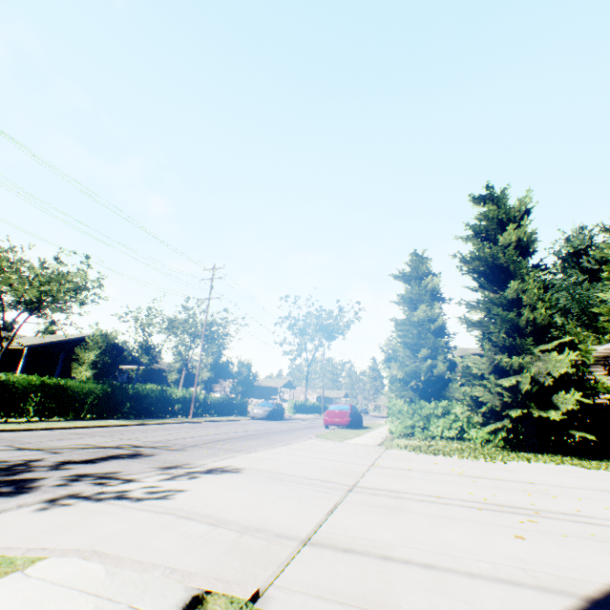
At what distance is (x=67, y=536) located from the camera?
2.92m

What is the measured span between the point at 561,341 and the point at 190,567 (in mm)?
14360

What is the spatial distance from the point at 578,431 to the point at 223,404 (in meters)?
25.3

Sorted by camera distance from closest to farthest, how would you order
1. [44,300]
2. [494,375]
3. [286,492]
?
[286,492] → [494,375] → [44,300]

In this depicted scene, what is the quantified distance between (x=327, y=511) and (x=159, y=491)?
2.50 metres

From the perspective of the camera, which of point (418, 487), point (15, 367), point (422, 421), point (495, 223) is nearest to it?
point (418, 487)

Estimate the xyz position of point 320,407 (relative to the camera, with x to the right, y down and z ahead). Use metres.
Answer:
(2.87, 19.36, 57.50)

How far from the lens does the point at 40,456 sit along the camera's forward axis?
21.9 feet

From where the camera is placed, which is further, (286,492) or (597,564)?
(286,492)

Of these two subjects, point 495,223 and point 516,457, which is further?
point 495,223

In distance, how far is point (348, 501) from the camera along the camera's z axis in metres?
4.63

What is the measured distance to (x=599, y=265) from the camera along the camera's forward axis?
55.9 metres

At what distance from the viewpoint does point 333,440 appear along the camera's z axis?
474 inches

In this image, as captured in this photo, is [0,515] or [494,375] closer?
[0,515]

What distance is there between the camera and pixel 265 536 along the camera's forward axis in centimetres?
323

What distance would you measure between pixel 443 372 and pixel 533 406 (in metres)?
7.79

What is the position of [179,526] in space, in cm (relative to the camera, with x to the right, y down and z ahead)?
(-135, 239, 328)

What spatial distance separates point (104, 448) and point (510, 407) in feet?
45.2

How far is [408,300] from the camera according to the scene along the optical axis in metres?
21.0

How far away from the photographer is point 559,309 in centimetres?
1325

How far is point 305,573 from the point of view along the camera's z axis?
2.59m

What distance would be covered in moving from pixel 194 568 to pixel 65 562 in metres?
0.98

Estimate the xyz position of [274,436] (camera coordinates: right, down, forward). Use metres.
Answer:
(-1.32, 5.72, 13.17)
